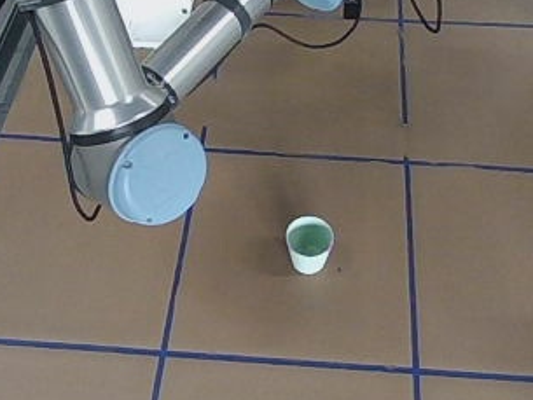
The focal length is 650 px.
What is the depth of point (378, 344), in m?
1.03
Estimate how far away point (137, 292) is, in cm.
108.4
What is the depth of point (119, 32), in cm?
67.8
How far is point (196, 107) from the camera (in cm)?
131.0
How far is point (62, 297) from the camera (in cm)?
107.6
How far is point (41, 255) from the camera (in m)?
1.12
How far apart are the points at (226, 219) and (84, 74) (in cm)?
53.5
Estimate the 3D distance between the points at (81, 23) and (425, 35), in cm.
95.3
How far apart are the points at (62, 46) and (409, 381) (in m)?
0.70
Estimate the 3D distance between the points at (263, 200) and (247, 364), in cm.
30.6
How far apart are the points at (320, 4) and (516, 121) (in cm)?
59.7
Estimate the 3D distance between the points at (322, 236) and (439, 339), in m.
0.25
